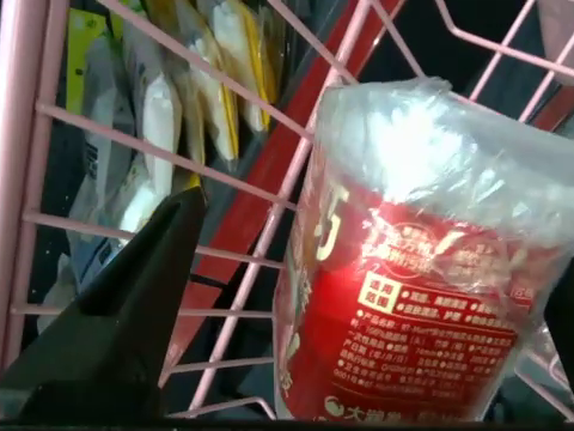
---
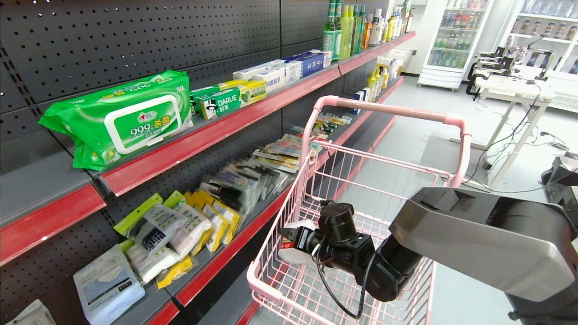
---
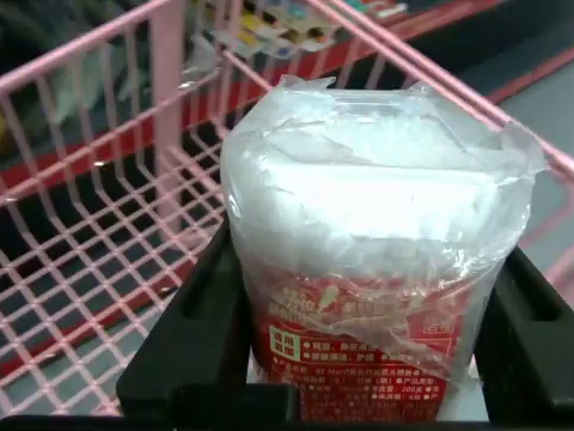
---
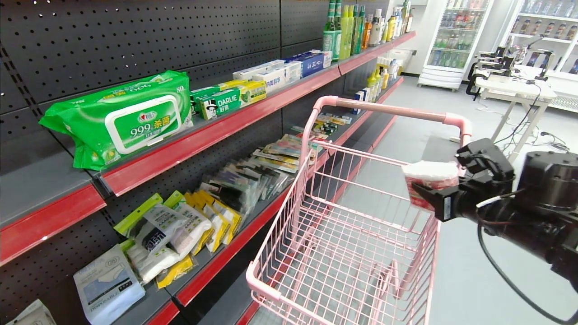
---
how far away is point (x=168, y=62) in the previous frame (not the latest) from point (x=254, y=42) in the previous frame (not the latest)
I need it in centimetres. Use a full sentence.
Measured point to point, point (x=254, y=42) in the previous frame (not the latest) and point (x=168, y=62) in the previous frame (not the latest) are 27.7 centimeters apart.

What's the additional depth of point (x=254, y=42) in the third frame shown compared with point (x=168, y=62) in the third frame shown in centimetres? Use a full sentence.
How much farther point (x=254, y=42) in the third frame shown is than point (x=168, y=62) in the third frame shown from the camera: 23.7 centimeters.

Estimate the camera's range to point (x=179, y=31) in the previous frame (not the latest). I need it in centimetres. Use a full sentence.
Point (x=179, y=31) in the previous frame (not the latest) lies at roughly 40.8 centimeters from the camera.

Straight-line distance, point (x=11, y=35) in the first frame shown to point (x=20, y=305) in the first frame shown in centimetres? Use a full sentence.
In the real scene, point (x=11, y=35) in the first frame shown and point (x=20, y=305) in the first frame shown are separated by 7.7 centimeters, point to point.

